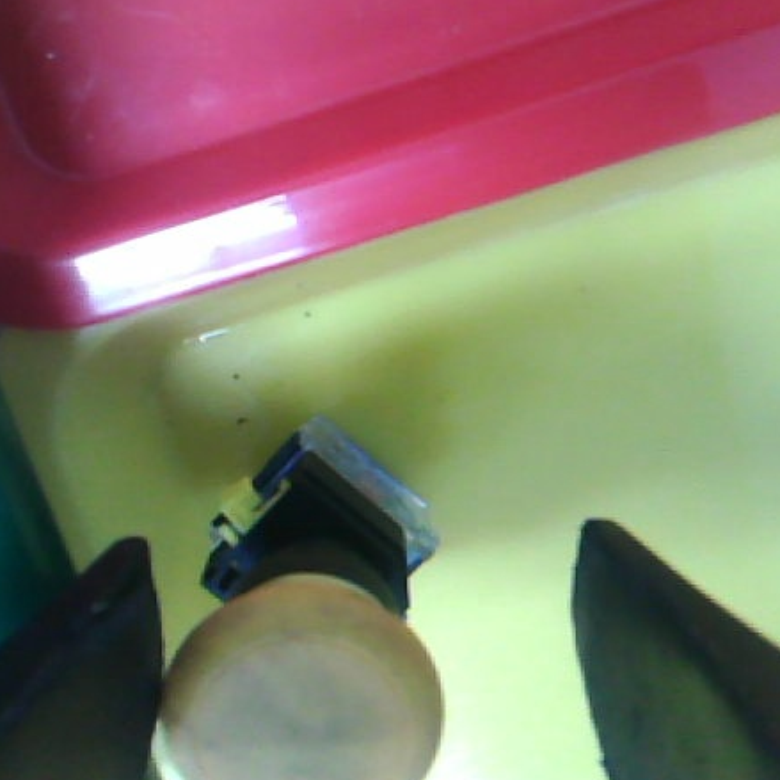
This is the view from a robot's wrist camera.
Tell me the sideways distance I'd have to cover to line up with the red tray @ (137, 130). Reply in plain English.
Probably 4.7 centimetres left.
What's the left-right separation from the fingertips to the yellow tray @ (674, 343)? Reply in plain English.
Should be 6.2 centimetres right.
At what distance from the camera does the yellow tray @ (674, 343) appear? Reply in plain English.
I'd estimate 18.4 centimetres.
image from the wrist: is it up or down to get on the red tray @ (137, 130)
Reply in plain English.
Up, in the image.
